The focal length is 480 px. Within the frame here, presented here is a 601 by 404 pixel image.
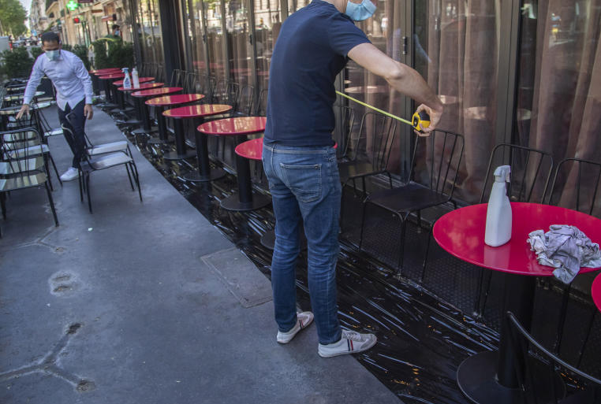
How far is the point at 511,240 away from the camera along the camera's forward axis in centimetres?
203

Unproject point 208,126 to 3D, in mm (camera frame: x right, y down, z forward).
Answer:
(-974, -809, 5151)

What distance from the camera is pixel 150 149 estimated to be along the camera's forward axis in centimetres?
806

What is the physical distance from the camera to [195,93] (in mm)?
9804

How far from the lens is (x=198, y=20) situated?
9.03m

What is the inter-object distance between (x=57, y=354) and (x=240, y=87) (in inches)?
212

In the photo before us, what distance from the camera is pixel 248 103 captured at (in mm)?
7481

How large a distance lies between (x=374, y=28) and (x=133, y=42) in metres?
11.6

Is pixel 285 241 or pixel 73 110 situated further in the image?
pixel 73 110

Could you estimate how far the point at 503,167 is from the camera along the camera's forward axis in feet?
6.32

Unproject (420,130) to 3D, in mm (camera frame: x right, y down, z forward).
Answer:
(560, -334, 2207)

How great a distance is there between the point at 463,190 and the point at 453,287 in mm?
1074

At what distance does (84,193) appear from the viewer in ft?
19.8

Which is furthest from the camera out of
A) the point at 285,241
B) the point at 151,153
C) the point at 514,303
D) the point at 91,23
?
the point at 91,23

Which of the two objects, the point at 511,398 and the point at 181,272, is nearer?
the point at 511,398

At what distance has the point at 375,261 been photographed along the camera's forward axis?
3778 mm

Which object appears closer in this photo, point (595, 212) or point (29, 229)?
point (595, 212)

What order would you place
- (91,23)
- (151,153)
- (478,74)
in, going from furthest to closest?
1. (91,23)
2. (151,153)
3. (478,74)

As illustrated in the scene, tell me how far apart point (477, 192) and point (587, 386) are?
1.88 m

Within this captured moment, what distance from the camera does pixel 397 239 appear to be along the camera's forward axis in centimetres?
410

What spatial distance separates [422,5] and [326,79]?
2514 millimetres

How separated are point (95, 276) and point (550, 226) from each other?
130 inches

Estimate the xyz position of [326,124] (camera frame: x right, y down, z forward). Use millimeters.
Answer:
(120, -358, 2210)
